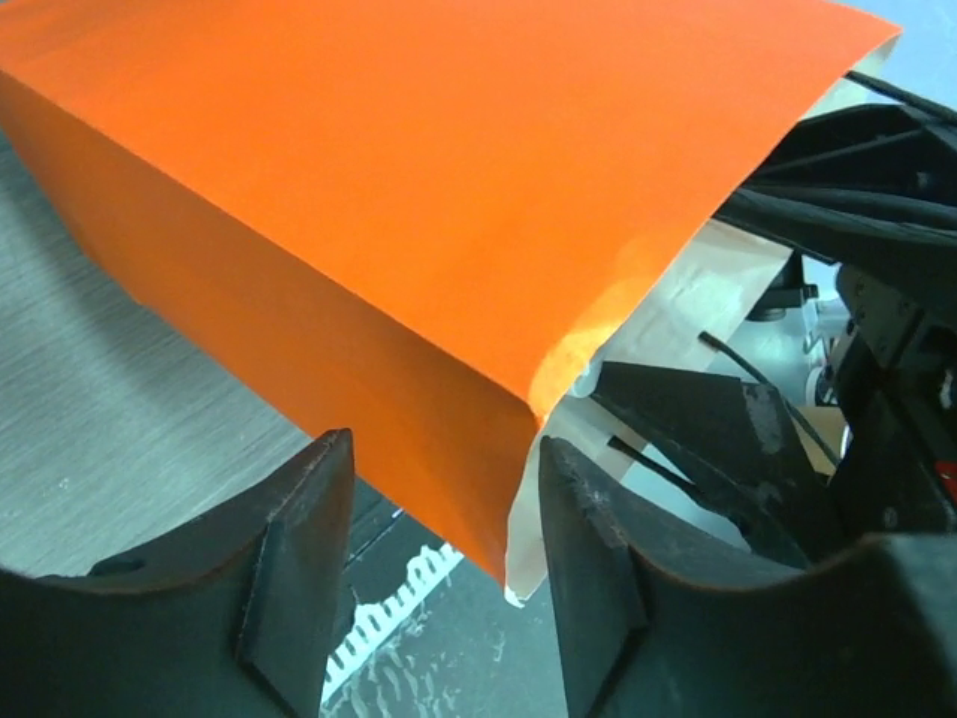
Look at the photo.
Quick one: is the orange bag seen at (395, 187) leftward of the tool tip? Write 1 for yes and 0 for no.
1
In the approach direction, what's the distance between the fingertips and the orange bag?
5.0 cm ahead.
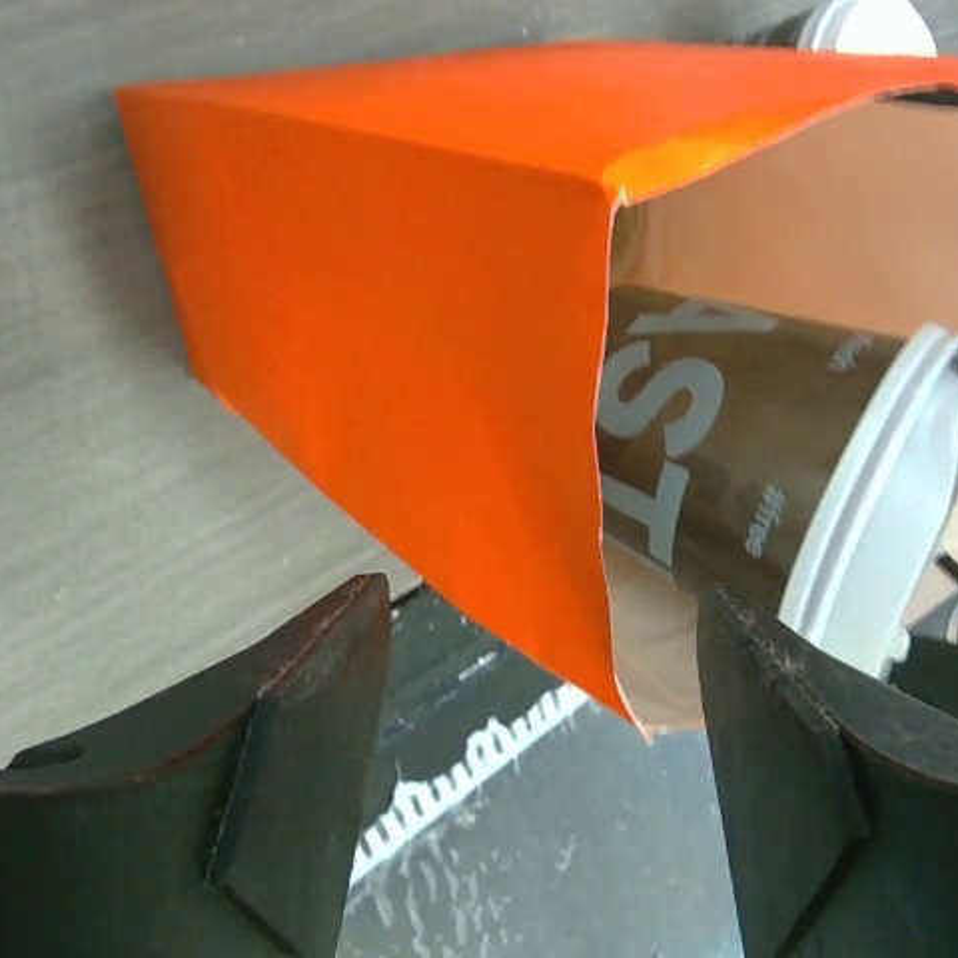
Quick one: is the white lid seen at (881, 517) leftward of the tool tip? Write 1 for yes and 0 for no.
0
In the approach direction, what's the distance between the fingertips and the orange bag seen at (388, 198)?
7.9 cm ahead.
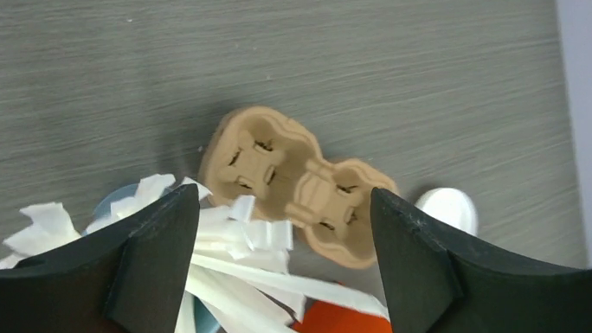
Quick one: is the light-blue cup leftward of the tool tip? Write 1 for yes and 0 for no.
1
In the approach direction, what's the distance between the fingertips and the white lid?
18.3 cm ahead.
